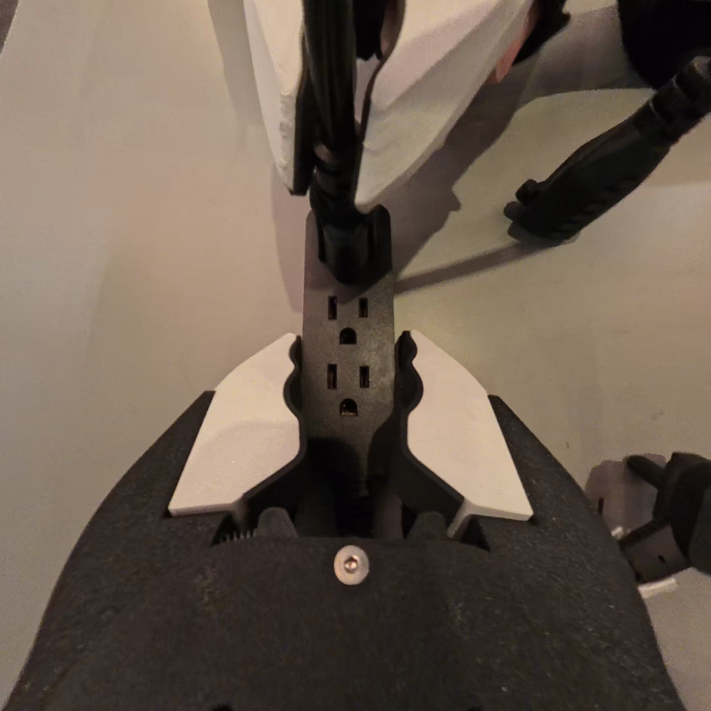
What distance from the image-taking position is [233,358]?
14.7cm

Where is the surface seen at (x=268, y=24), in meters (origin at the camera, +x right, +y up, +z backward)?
(-0.020, 0.077, -0.069)

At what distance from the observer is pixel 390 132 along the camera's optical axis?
71 millimetres

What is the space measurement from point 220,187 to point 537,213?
0.17 m

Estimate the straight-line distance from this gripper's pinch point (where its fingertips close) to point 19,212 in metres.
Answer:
0.20

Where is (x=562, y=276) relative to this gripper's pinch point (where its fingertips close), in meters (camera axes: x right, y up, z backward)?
(0.105, 0.031, -0.006)

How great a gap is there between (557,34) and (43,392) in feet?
1.14

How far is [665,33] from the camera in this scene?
16.3 centimetres

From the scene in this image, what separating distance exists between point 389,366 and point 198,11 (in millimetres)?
261

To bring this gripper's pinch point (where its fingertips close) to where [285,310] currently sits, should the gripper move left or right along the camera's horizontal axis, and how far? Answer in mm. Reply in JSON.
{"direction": "left", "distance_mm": 35}

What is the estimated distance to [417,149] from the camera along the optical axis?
2.91 inches

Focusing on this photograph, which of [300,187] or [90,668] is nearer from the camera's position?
[90,668]

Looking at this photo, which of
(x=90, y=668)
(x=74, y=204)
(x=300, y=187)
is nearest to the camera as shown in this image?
(x=90, y=668)

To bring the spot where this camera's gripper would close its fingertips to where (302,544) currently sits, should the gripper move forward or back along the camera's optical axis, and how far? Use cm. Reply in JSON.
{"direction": "back", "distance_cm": 9.2}

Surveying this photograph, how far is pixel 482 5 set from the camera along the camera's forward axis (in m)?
0.06

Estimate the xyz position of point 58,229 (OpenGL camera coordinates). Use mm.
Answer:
(-162, 69, -163)

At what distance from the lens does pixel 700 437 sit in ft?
0.44

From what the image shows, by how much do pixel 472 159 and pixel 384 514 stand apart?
7.41 inches

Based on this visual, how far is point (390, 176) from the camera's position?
0.08 m

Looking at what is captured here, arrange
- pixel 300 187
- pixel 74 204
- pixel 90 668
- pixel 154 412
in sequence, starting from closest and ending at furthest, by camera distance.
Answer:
pixel 90 668 < pixel 300 187 < pixel 154 412 < pixel 74 204

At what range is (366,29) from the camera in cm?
9.7

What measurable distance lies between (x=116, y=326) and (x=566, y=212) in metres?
0.22

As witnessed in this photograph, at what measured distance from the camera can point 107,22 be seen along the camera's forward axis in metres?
0.19

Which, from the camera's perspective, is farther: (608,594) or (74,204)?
(74,204)

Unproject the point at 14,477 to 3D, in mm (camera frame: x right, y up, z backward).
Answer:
(-158, -56, -138)

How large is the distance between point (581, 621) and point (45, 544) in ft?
0.65

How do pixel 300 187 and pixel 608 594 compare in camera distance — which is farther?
pixel 300 187
